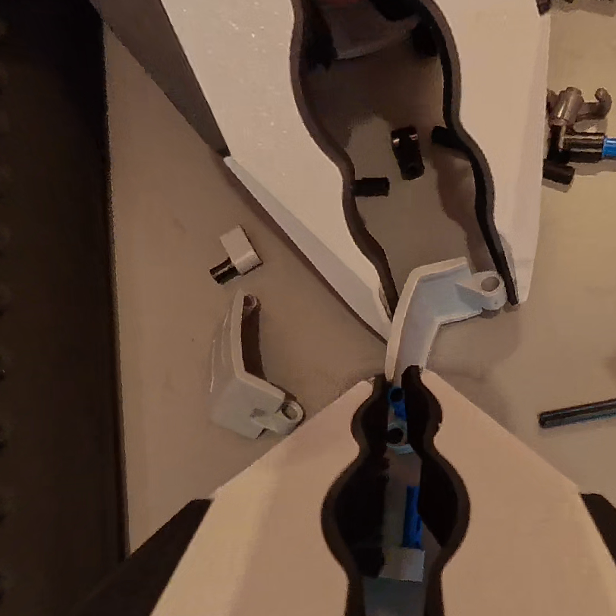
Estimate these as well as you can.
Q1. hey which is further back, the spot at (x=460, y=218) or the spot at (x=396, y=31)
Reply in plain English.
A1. Of the pair the spot at (x=460, y=218) and the spot at (x=396, y=31), the one farther out is the spot at (x=396, y=31).

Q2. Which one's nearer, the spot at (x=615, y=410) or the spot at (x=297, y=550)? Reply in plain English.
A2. Looking at the spot at (x=615, y=410) and the spot at (x=297, y=550), what sits nearer the lens is the spot at (x=297, y=550).

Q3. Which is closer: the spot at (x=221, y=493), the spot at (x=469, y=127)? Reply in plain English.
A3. Comparing how far the spot at (x=221, y=493) and the spot at (x=469, y=127) are from the camera, the nearer is the spot at (x=221, y=493).

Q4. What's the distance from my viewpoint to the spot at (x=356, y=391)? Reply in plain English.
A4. The camera sees the spot at (x=356, y=391) at a depth of 12.1 cm.

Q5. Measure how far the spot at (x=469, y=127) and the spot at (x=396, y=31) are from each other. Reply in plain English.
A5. The distance from the spot at (x=469, y=127) to the spot at (x=396, y=31) is 10.1 cm.

